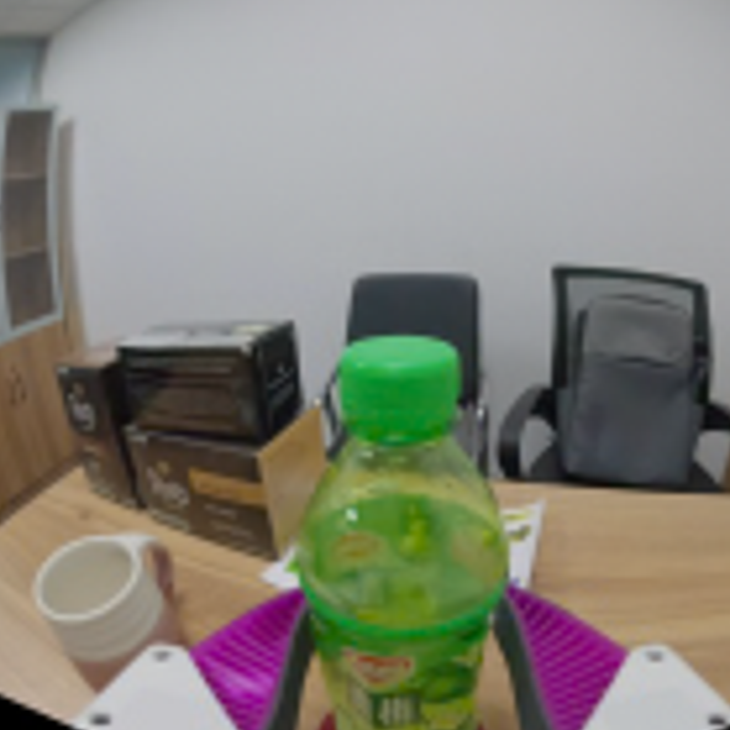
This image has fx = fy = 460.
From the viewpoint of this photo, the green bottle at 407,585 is 9.5 centimeters away.
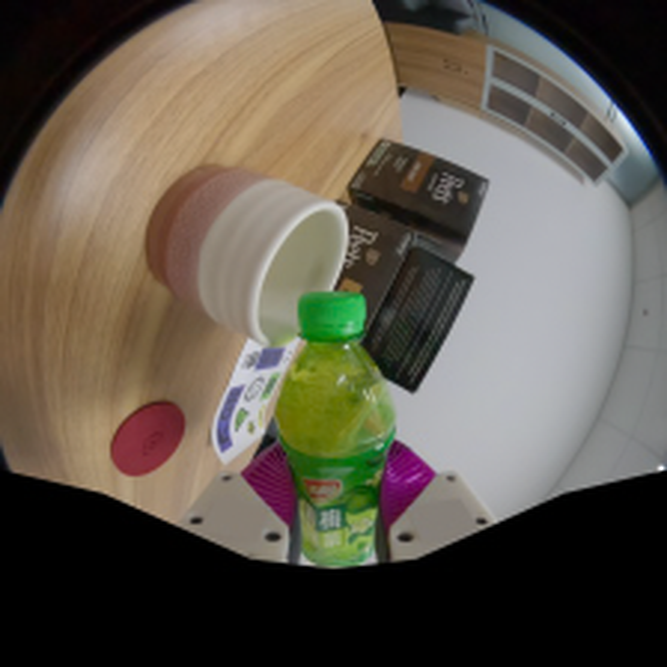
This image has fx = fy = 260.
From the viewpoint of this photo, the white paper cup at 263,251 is 8.2 centimeters away.
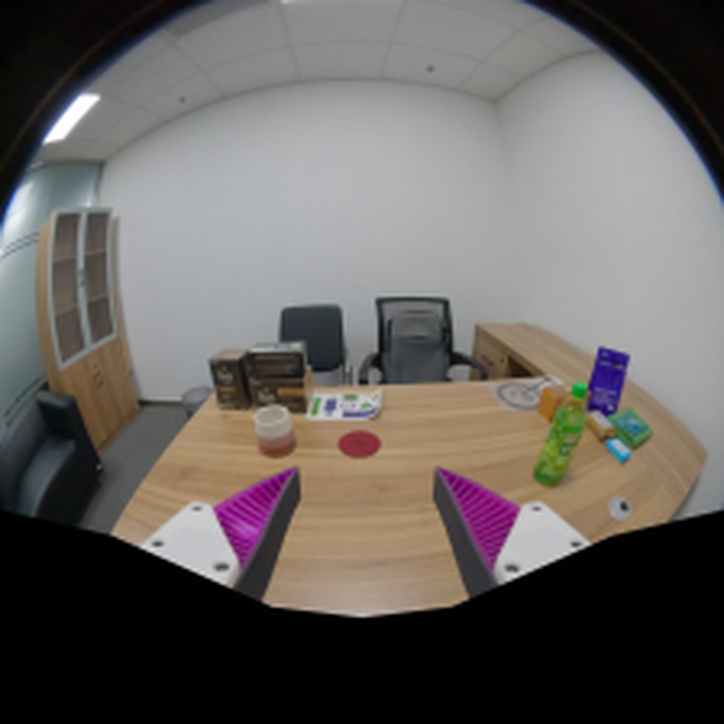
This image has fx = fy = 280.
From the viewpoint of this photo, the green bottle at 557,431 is 38.2 centimeters away.
